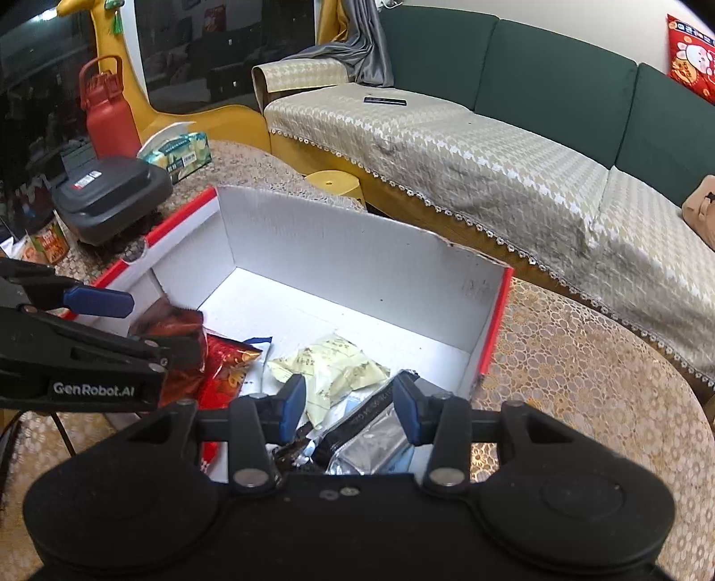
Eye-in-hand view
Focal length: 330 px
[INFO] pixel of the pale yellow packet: (331, 362)
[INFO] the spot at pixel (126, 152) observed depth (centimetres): 49.5
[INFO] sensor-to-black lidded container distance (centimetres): 34.3
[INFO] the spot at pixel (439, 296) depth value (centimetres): 25.9
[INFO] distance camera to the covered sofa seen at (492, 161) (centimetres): 73.7
